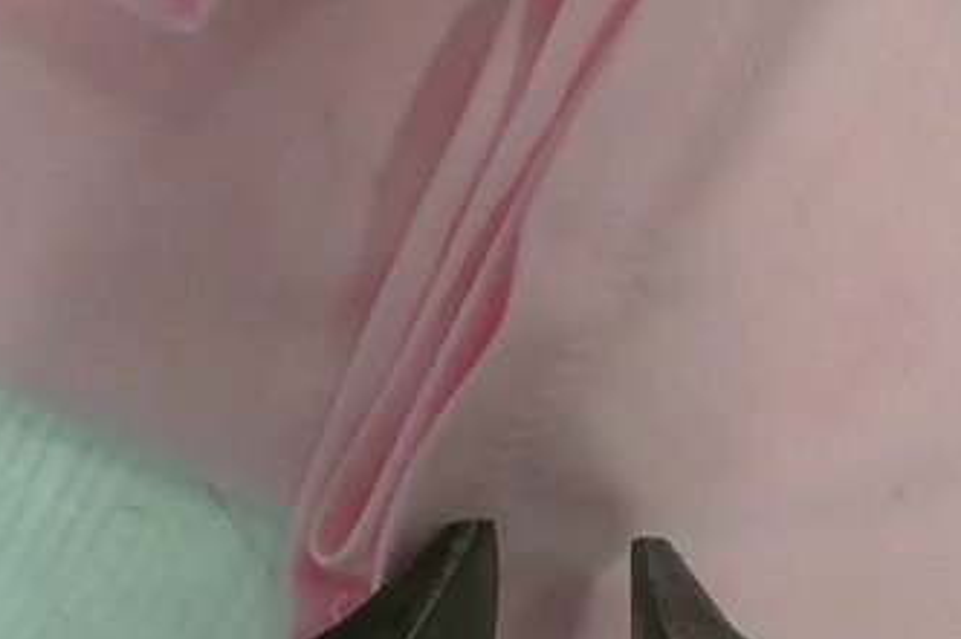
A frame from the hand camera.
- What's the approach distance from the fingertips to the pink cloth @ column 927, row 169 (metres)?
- 0.047 m.
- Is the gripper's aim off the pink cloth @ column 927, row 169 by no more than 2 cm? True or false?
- False.
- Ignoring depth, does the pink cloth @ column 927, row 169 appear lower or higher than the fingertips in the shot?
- Higher.
